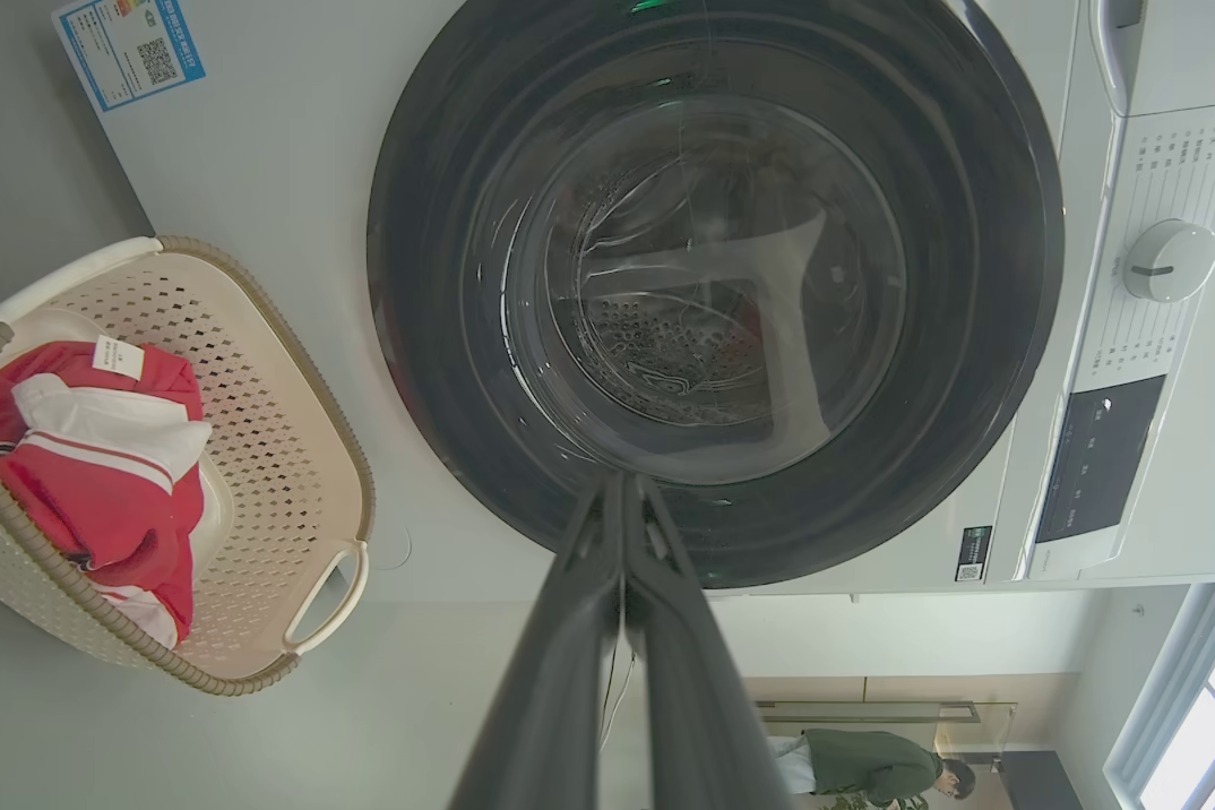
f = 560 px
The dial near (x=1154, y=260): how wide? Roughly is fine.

2 in.

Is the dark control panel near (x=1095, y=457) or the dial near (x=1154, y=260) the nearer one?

The dial.

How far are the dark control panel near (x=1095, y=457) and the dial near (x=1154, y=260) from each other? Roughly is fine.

6 in.

